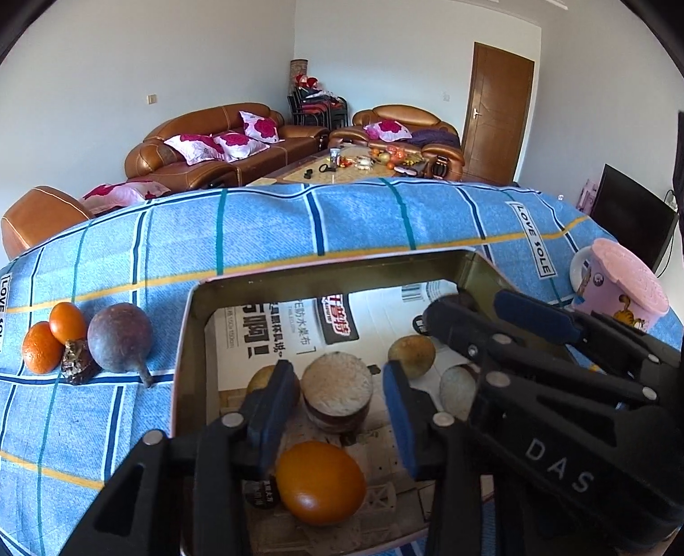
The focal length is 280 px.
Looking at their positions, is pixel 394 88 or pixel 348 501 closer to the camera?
pixel 348 501

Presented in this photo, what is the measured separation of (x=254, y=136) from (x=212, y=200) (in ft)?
8.711

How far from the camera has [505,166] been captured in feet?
10.972

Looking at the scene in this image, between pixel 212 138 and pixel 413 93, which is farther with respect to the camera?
pixel 413 93

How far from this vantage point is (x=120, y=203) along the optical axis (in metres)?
0.913

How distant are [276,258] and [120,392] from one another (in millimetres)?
154

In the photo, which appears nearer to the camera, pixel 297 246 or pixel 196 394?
pixel 196 394

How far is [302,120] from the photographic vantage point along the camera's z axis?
10.768 ft

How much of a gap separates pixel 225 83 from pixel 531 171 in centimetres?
395.6

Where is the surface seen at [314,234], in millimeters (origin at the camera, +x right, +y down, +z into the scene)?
(-21, -34, 211)

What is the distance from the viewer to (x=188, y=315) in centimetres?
12.8

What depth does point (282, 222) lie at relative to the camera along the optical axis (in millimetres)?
210

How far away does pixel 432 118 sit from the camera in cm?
299.2

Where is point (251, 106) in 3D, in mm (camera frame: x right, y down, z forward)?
(-1014, -1989, 2579)

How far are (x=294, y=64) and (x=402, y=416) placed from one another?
4656 mm

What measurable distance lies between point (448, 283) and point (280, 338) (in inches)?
5.46

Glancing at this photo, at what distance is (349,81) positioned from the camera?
10.752 feet

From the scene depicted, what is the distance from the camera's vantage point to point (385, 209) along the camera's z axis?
23.4 cm

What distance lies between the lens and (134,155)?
5.221ft

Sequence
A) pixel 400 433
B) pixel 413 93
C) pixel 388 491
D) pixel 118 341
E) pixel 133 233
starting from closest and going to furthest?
pixel 400 433
pixel 388 491
pixel 118 341
pixel 133 233
pixel 413 93

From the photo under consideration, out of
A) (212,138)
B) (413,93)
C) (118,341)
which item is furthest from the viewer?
(413,93)

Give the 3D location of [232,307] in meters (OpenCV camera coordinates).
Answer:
(-0.073, 0.019, 0.172)

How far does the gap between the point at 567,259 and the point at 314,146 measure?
9.846ft
